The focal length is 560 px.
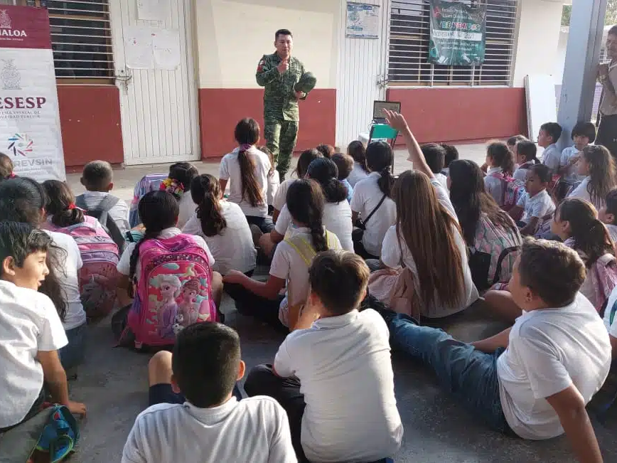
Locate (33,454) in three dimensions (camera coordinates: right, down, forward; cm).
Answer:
(-86, 70, 179)

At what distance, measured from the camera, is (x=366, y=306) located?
2563 millimetres

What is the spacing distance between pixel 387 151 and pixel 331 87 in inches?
201

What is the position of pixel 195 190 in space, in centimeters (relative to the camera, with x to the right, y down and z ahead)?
(-57, -21, 284)

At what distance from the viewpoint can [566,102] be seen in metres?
5.03

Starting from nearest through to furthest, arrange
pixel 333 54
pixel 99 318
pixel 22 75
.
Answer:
pixel 99 318, pixel 22 75, pixel 333 54

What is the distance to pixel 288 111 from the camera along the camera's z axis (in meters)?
5.57

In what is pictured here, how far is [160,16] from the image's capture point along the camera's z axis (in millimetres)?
6703

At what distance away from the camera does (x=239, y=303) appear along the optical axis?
2869mm

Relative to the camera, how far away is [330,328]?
1559 millimetres

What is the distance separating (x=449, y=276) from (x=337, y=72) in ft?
20.1

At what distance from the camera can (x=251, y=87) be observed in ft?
24.7

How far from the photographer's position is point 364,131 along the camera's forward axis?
28.8 ft

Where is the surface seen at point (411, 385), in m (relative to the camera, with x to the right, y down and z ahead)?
(0.44, 0.65, 2.33)

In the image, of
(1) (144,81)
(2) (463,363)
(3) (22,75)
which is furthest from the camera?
(1) (144,81)

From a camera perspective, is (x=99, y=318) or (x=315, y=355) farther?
(x=99, y=318)

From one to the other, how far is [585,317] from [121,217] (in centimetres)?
267

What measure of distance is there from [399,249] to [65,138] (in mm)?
5232

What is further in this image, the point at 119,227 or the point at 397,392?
the point at 119,227

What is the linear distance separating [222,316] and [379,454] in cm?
133

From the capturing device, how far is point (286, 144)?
5.77 m

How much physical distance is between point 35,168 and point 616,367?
5349mm

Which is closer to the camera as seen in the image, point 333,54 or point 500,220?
point 500,220
